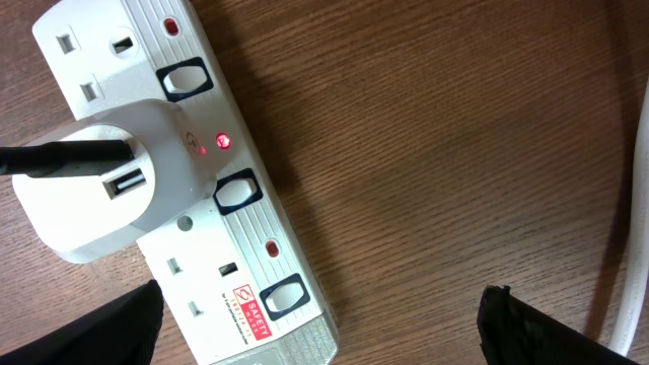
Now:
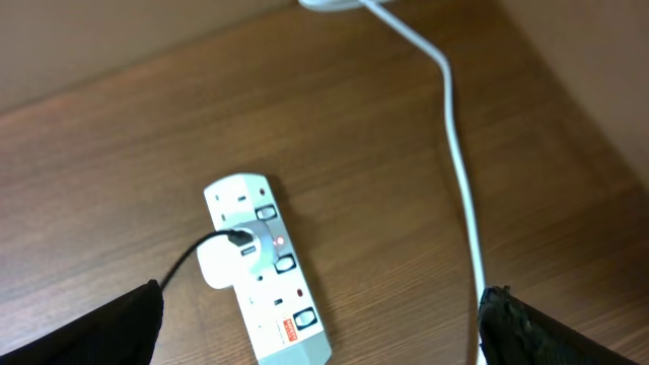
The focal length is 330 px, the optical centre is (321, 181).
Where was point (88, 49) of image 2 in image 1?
out of view
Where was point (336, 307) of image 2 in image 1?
[345, 262]
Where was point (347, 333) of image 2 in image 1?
[366, 304]
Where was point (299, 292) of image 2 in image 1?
[271, 248]
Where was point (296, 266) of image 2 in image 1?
[261, 194]
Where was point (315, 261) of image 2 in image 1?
[304, 175]
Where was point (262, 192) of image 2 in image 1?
[171, 27]
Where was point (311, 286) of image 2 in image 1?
[297, 225]
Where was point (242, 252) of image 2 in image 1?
[114, 187]
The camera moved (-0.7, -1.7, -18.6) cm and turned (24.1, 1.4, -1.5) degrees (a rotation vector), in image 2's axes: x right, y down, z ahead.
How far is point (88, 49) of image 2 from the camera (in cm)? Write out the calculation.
Same point in image 1: out of view, so can't triangulate
Estimated depth ≈ 38.4 cm
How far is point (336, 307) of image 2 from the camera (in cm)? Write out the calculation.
Same point in image 1: (345, 262)
Lens distortion: small
With the camera's turn undone = (345, 262) rotated by (-24.1, -1.4, 1.5) degrees = (337, 438)
Shift in y = 438 - 307 = 131 px
Pixels from centre = 438 - 181 = 257 px
Depth = (focal length · move down - pixels from centre · move ahead) / shift = (330 · (-1.7) - 257 · (-18.6)) / 131 = (-561 - (-4780.2)) / 131 = 4219.2 / 131 = 32.2 cm
